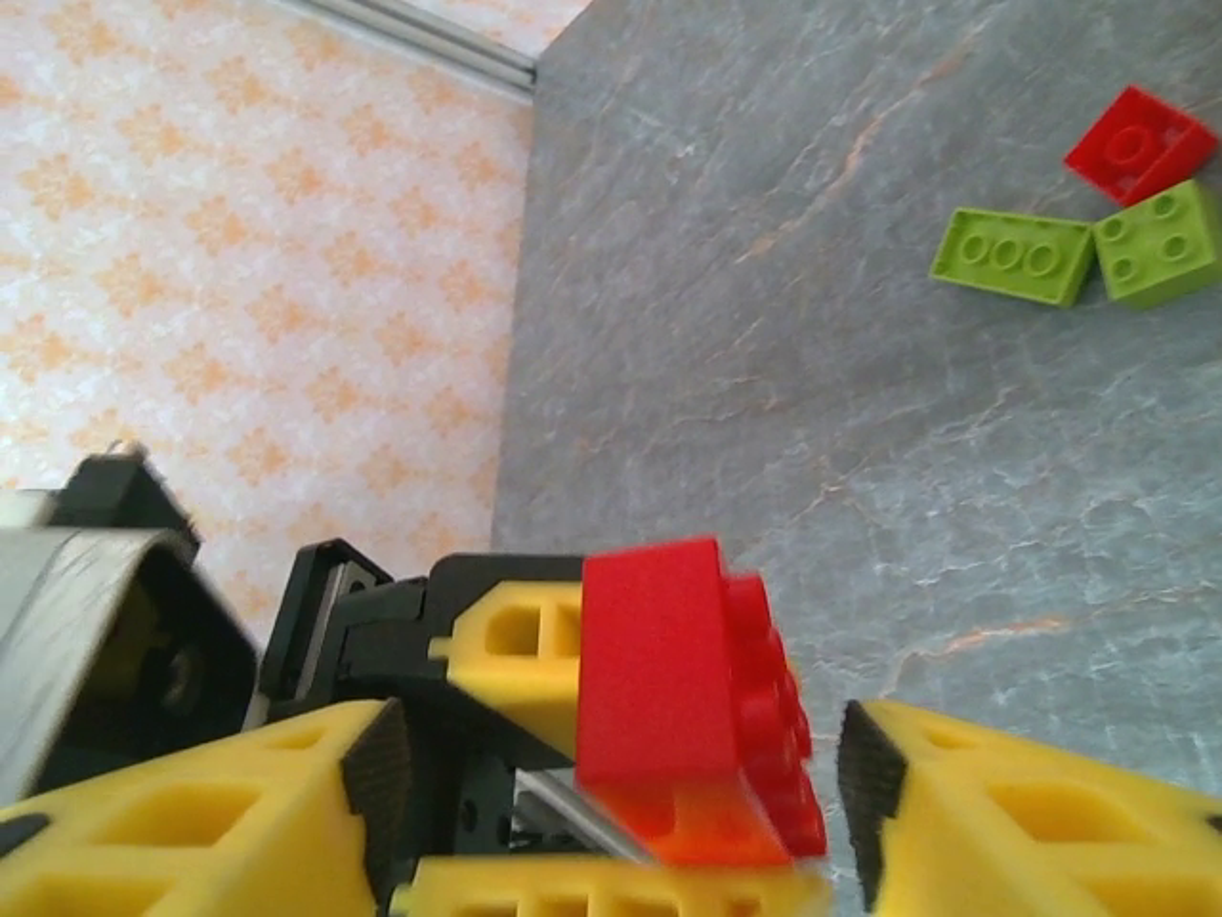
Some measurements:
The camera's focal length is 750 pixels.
Q: Can you tell how far the squarer lime green brick at (1159, 243) is from the camera? Spell it out.
A: Twenty-five centimetres.
Q: Which would the camera see as farther away: the small red brick at (1140, 144) or the oblong lime green brick at (1012, 255)?
A: The oblong lime green brick.
Q: From this photo, how wide is the small red brick at (1140, 144)? Spell it out.
A: Four centimetres.
